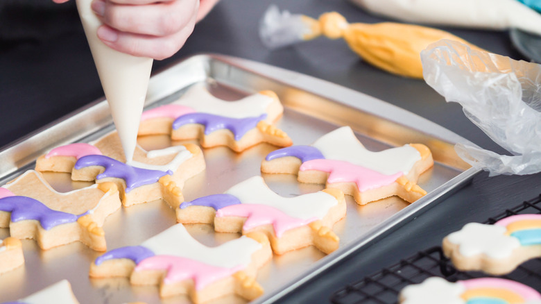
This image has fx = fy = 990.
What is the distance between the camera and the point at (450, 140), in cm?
Approx. 72.1cm.
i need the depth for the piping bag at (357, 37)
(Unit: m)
Approx. 0.862m.
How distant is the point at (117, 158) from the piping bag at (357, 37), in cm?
Approx. 25.4cm.
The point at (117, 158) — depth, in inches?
Approx. 28.7in.
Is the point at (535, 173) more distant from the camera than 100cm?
No.
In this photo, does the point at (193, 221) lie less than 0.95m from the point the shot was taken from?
Yes.
